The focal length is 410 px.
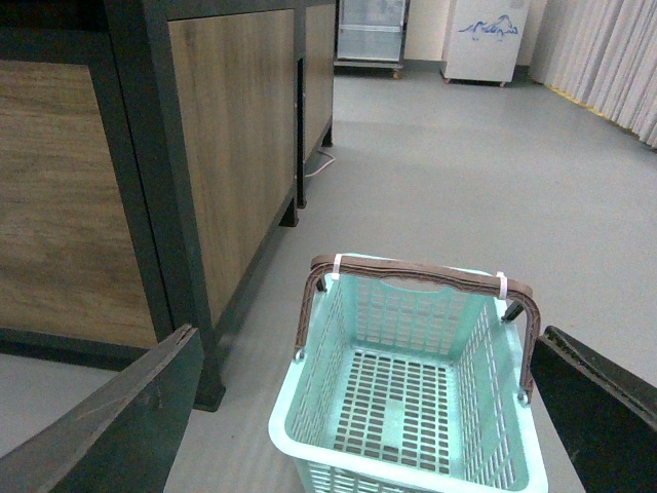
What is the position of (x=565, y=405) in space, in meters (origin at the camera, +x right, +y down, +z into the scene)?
(0.052, 0.033, 0.088)

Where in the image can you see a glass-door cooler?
(370,31)

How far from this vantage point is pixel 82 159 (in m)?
0.475

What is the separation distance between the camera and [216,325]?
646 mm

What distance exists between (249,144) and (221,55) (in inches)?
7.07

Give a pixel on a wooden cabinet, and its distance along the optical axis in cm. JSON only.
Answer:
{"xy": [227, 135], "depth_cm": 62.8}

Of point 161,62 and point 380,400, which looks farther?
point 380,400

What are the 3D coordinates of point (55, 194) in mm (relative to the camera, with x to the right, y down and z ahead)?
(-341, -72, 508)

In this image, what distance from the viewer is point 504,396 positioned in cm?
49.1

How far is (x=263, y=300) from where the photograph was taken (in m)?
0.909

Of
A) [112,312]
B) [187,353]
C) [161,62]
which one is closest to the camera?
[187,353]

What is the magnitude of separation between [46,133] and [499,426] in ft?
2.073

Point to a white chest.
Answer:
[485, 39]

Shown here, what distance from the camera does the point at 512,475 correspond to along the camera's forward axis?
1.390 ft

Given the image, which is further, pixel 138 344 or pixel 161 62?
pixel 138 344

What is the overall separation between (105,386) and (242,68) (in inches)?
26.95

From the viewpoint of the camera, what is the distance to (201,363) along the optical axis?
9.8cm

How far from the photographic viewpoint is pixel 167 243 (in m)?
0.508

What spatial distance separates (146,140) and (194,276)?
7.26 inches

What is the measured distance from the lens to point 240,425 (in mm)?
641
